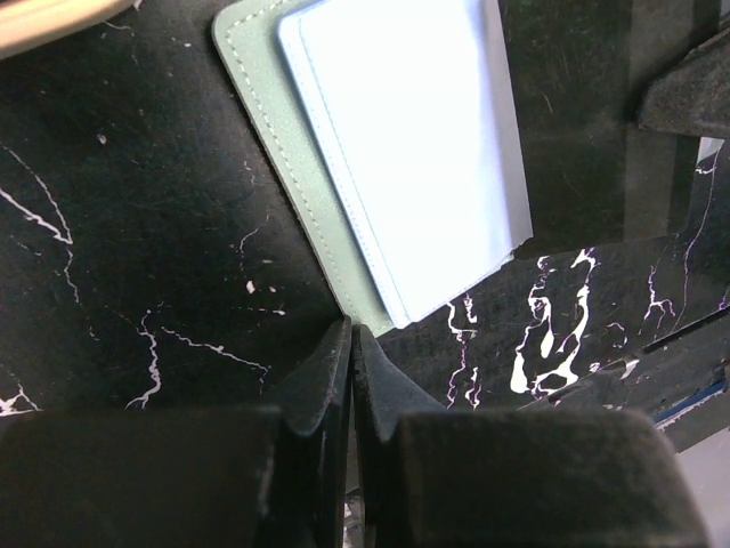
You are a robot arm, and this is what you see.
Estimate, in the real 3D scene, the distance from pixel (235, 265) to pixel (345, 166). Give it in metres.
0.04 m
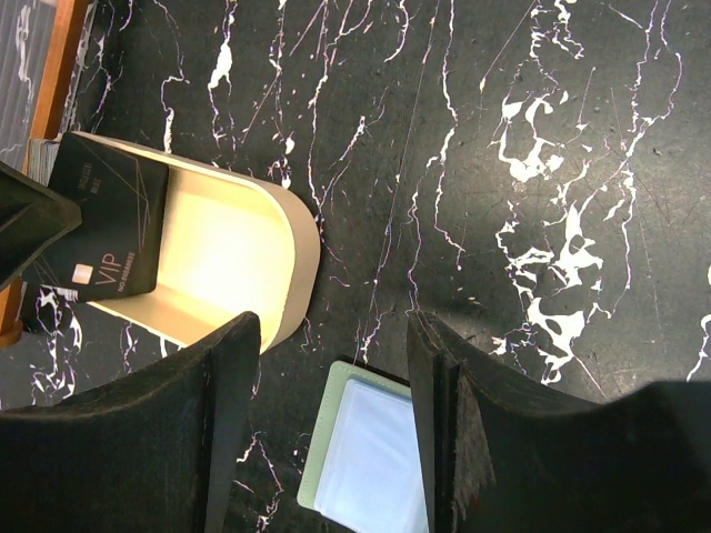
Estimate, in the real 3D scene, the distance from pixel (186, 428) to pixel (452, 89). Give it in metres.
0.21 m
